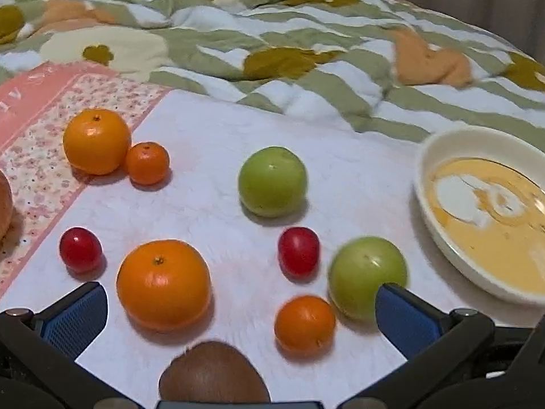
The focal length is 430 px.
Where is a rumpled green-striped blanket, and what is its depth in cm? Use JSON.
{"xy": [221, 24], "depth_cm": 92.8}
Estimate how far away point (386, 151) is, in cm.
39.1
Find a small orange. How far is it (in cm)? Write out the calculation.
Pixel: (305, 325)
Opposite edges: (273, 328), (336, 328)
Apparent size = 336 − 273 = 63 px
Physical size ≈ 3.7 cm
Depth = focal length × physical size ÷ apparent size = 430 × 3.7 ÷ 63 = 25.3 cm
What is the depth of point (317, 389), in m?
0.233
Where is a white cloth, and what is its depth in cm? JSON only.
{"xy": [210, 189], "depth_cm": 34.7}
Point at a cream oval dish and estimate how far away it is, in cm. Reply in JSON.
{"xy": [437, 189], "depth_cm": 35.0}
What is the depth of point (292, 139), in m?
0.397
